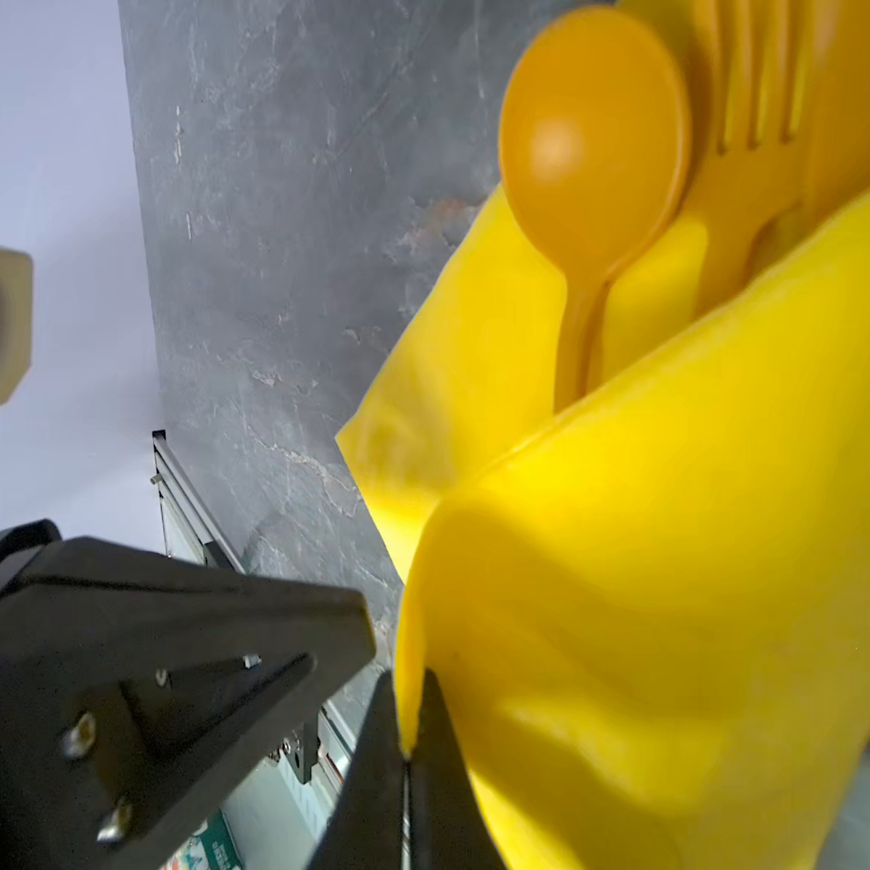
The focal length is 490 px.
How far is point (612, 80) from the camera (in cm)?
8.9
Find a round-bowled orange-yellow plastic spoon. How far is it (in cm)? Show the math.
Pixel: (597, 110)
Edges: (517, 221), (684, 184)
Size in the image = √((684 − 517)² + (221 − 184)²) = 171 px
Actual size ≈ 3.5 cm
Depth = focal length × actual size ÷ size in the image = 490 × 3.5 ÷ 171 = 10.0 cm
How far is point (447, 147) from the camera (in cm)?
14.1
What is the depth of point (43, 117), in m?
0.435
